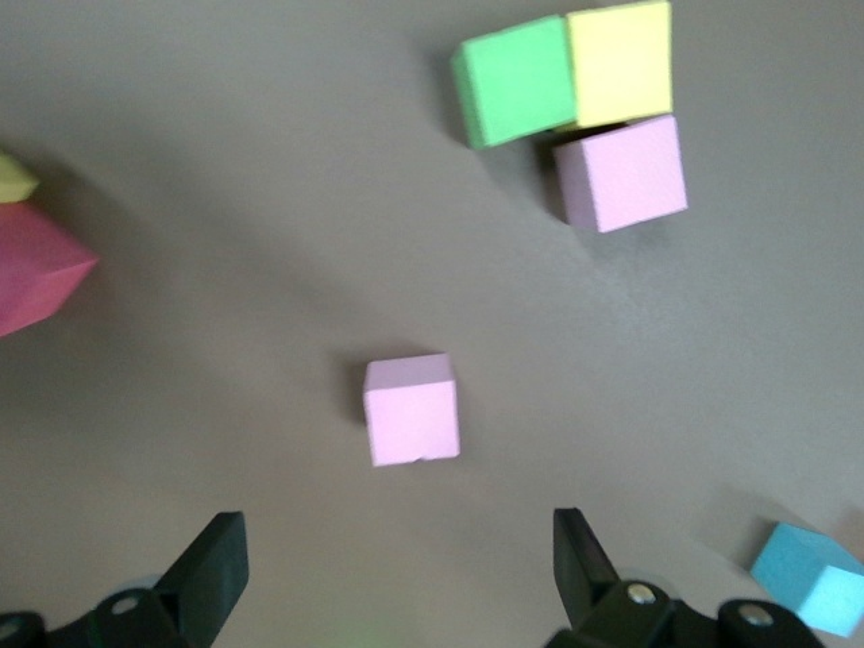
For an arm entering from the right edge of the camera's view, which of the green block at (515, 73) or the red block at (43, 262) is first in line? the green block
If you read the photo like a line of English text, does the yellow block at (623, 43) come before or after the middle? after
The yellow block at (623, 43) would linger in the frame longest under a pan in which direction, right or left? right
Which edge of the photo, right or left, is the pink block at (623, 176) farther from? left
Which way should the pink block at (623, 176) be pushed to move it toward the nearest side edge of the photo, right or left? right
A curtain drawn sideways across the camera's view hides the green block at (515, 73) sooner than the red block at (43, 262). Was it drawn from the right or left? right
